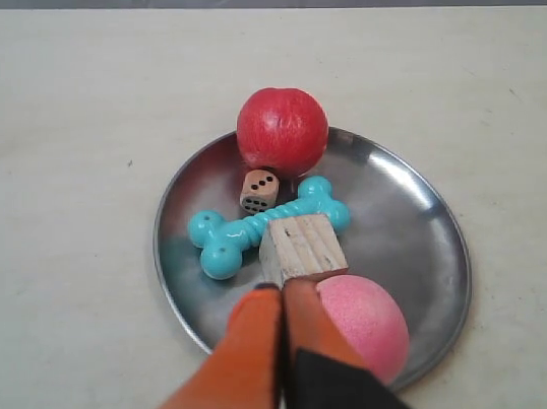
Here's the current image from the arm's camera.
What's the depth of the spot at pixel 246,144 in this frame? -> 42.4 centimeters
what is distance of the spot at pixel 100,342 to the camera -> 35.2 centimeters
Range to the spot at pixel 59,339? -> 34.8 centimeters
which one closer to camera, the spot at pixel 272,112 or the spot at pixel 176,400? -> The spot at pixel 176,400
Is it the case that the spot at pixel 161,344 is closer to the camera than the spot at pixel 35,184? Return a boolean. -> True
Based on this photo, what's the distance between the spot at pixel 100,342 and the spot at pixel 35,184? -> 15.3 centimeters
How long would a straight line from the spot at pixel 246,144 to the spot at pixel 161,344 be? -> 17.2 centimeters
